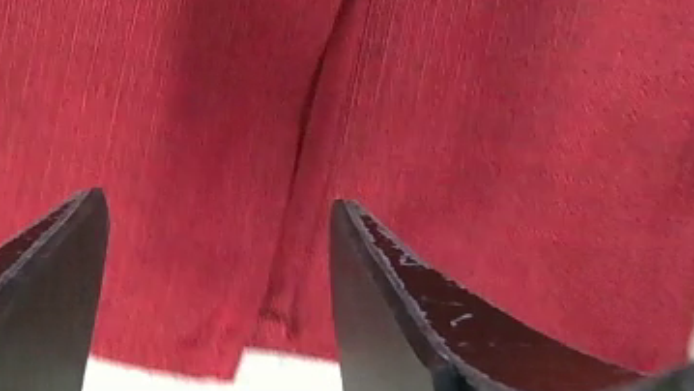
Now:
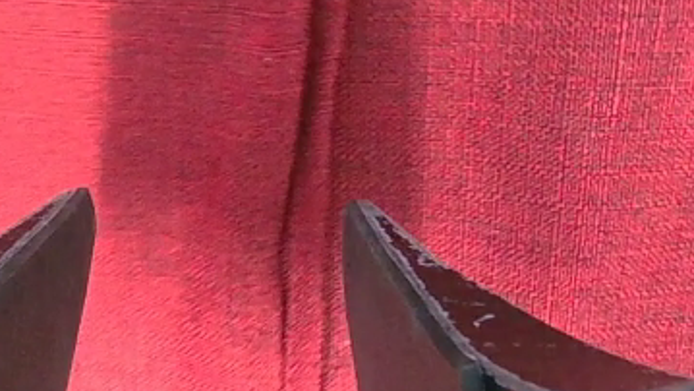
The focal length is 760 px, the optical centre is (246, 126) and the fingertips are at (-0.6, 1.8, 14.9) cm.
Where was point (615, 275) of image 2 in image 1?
[554, 163]
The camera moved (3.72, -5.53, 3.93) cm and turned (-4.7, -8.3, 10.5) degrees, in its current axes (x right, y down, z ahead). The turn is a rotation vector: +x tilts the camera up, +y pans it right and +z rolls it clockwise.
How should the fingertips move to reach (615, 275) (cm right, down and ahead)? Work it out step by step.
In image 1: (554, 163)
Lens distortion: small
Without the rotation = (554, 163) rotated by (4.7, 8.3, -10.5) degrees = (687, 30)
Disparity in y = 30 - 275 = -245 px
Pixels from centre = 30 - 126 = -96 px
Depth = (focal length × move down - pixels from centre × move ahead) / disparity = (760 × (-5.53) - (-96) × 3.93) / (-245) = (-4202.8 - (-377.28)) / (-245) = -3825.52 / (-245) = 15.6 cm
Right of the camera = (x - centre x) × depth / focal length = (615 - 246) × 15.6 / 760 = 7.6 cm
Down from the camera = (y - centre y) × depth / focal length = (275 - 126) × 15.6 / 760 = 3.1 cm
Offset = (right, down, depth) - fingertips = (7.6, 3.1, 15.6) - (-0.6, 1.8, 14.9) = (8.2, 1.3, 0.7) cm
Between the fingers? no
